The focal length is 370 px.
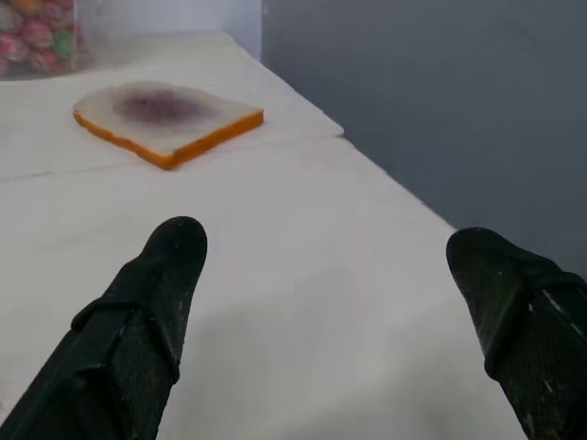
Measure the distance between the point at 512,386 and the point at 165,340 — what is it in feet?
0.233

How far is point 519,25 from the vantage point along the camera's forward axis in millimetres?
319

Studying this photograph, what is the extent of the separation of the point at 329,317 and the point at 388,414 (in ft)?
0.155

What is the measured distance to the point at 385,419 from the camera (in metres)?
0.130

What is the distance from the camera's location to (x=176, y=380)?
8.0 cm

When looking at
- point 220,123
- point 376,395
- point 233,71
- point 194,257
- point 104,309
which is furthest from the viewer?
point 233,71

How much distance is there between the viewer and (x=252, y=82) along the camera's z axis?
0.481 meters

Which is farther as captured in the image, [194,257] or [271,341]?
[271,341]

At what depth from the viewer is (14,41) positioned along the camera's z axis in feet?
1.220

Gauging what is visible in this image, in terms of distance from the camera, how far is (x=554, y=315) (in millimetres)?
64

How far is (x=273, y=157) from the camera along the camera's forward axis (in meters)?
0.312

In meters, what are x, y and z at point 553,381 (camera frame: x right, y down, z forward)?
(0.045, 0.028, 0.065)

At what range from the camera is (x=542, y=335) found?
67 mm

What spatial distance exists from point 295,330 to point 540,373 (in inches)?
4.11

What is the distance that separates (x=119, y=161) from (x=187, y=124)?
6.4 centimetres

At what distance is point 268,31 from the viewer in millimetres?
664

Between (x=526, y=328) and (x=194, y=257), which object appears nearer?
(x=526, y=328)

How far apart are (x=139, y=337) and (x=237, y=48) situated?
66.9cm

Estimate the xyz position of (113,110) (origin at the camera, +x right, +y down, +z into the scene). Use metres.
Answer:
(-0.161, -0.098, 0.329)

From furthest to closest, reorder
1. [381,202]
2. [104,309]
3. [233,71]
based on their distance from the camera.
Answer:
[233,71], [381,202], [104,309]

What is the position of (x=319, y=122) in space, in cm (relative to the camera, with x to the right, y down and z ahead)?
(2.6, -10.2, 38.7)

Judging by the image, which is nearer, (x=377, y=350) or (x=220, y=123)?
(x=377, y=350)

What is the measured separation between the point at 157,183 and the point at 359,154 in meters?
0.171
